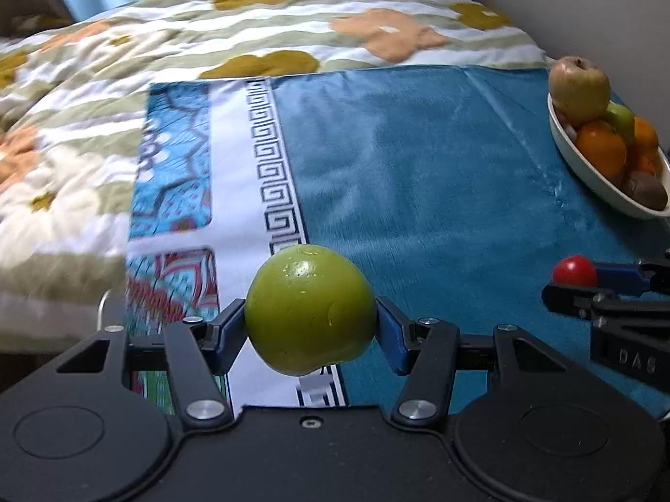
Q1. How wide does the hand have to open to take the green apple near (311, 309)?
Options: 0.02 meters | 0.10 meters | 0.21 meters | 0.05 meters
A1. 0.05 meters

Q2. Of the green apple near (311, 309) and the large yellowish apple near (579, 87), which sits deeper in the scene?
Options: the green apple | the large yellowish apple
A2. the large yellowish apple

Q3. I want to know how far the white oval bowl is from the camera.
Options: 0.12 meters | 0.26 meters
A3. 0.26 meters

Q4. How much distance lies between the large yellowish apple near (579, 87) and the green apple near (311, 309), point to point?
Options: 0.34 meters | 0.23 meters
A4. 0.34 meters

